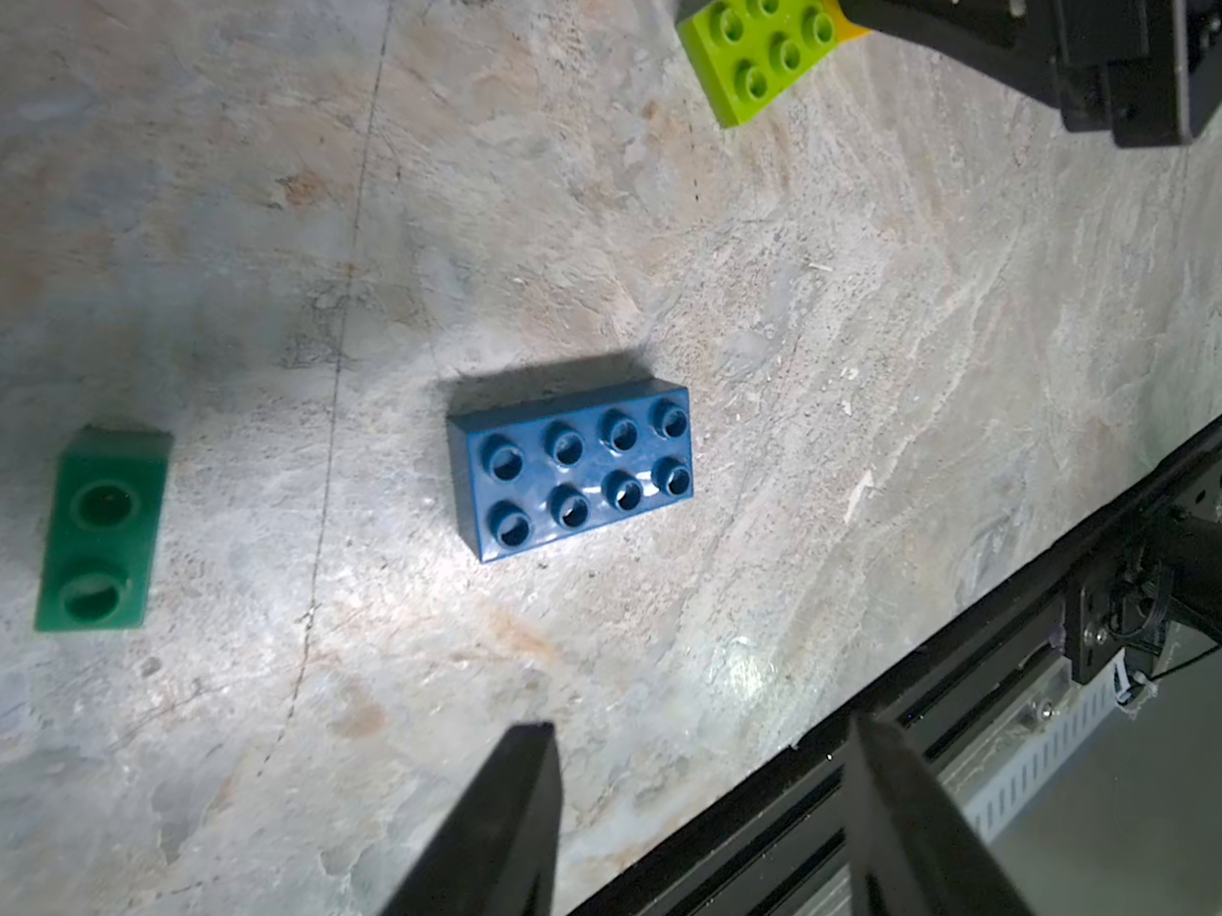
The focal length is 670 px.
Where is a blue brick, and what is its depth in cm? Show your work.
Position in the image: (562, 466)
Edges: (456, 491), (691, 447)
Apparent span = √((691 − 456)² + (491 − 447)²) = 239 px
Actual span ≈ 6.3 cm
Depth = focal length × actual span ÷ apparent span = 670 × 6.3 ÷ 239 = 17.7 cm
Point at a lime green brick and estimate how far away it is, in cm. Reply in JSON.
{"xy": [759, 37], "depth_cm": 19.6}
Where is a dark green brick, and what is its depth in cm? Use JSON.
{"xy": [113, 470], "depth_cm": 12.0}
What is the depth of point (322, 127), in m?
0.15
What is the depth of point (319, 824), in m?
0.17
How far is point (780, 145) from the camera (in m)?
0.22
